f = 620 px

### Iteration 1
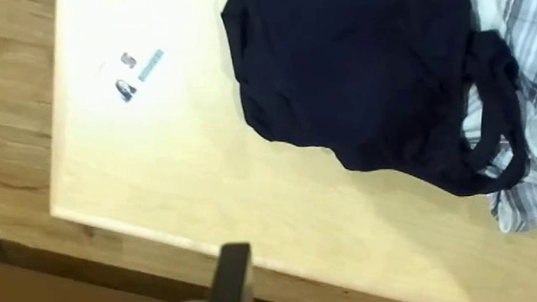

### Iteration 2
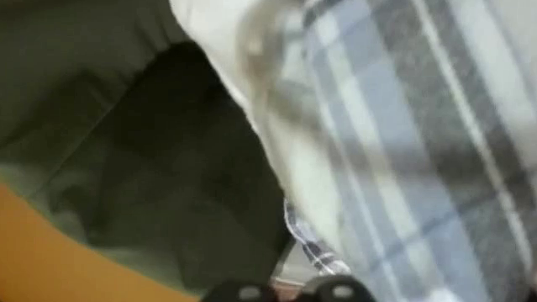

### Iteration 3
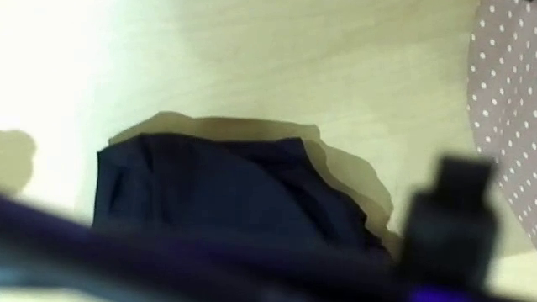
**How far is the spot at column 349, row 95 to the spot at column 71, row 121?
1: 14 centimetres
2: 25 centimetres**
2

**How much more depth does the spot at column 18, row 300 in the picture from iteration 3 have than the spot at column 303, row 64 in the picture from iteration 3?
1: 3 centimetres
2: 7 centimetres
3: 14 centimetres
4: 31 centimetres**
3

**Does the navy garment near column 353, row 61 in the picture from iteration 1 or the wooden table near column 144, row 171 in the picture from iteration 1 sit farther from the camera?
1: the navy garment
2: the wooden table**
2

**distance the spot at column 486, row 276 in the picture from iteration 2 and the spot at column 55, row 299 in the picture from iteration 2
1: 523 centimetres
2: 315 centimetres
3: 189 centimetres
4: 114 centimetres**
4

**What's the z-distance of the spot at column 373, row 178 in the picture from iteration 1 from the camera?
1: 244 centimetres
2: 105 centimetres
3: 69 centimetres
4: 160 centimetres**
3

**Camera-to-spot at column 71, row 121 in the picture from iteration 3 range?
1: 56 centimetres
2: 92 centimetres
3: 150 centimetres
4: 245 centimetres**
1

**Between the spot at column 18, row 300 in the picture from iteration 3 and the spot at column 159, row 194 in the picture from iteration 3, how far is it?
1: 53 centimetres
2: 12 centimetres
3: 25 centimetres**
3

